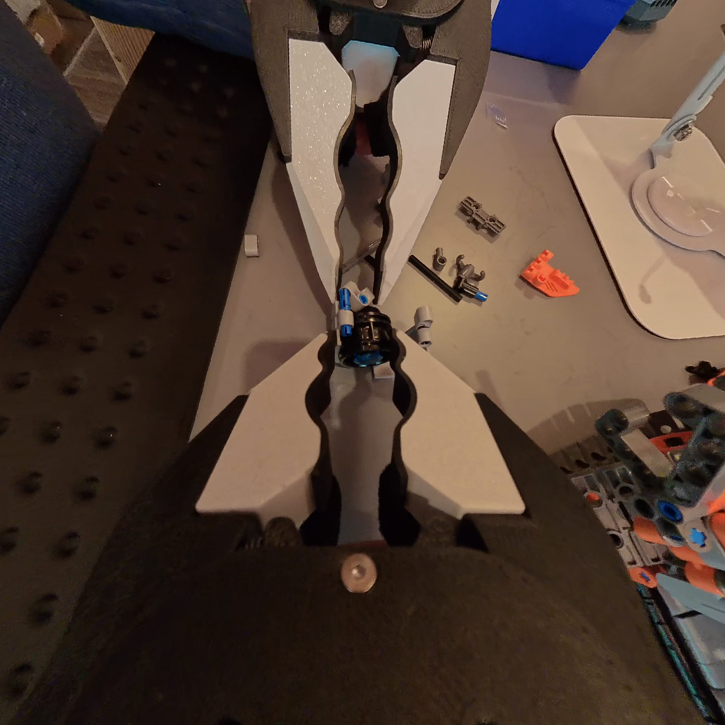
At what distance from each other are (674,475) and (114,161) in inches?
11.84

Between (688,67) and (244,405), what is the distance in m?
0.585

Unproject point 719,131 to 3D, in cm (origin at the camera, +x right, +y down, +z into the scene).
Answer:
(36.1, -23.4, 30.8)

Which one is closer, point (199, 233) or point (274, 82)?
point (274, 82)

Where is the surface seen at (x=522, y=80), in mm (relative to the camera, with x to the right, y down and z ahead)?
(156, -276, 297)

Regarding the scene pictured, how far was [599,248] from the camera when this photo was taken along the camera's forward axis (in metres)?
0.241

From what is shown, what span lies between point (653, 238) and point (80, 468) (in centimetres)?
40.5

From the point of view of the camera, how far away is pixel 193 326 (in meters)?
0.167

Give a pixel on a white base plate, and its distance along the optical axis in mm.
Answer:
(627, 235), 244 mm

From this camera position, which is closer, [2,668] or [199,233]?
[2,668]

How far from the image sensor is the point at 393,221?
14.2 centimetres

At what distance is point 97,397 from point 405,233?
16.5 cm

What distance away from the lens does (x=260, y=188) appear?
22.0cm

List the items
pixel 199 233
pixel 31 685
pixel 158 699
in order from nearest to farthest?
pixel 158 699 < pixel 31 685 < pixel 199 233

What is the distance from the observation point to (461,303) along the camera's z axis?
21.0cm

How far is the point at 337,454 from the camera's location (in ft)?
0.556

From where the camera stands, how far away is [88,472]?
134 millimetres

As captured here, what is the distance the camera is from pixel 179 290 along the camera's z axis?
166mm

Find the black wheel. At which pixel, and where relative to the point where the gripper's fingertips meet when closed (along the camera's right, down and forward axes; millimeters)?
(366, 333), offset (2, 1, -7)

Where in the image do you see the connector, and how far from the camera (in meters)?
(358,295), 0.154 meters
